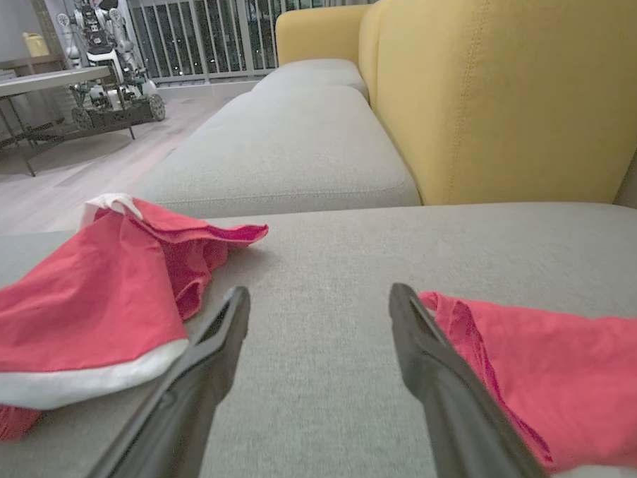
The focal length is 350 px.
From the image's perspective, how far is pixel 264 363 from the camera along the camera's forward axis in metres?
0.24

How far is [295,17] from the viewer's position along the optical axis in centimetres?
224.6

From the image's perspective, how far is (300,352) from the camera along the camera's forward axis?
24.7cm

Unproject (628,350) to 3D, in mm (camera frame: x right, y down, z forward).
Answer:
(170, 61, 190)

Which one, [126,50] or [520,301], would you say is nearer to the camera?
[520,301]

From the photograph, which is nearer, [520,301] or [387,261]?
[520,301]

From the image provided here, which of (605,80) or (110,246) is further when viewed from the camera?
(605,80)

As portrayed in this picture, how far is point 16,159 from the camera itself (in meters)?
2.05

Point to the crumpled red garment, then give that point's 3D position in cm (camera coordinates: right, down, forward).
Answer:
(66,315), at (-16.5, 5.1, 22.5)

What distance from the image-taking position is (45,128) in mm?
2439

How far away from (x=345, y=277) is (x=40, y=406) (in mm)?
228

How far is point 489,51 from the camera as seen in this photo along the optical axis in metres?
0.44

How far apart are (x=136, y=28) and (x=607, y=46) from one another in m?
3.68

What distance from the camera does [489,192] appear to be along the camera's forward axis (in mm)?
536

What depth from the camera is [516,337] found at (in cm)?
19.7

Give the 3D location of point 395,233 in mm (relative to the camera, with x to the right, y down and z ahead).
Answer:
(82, -5, 375)

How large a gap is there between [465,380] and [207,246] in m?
0.28

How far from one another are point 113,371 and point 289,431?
11.6cm
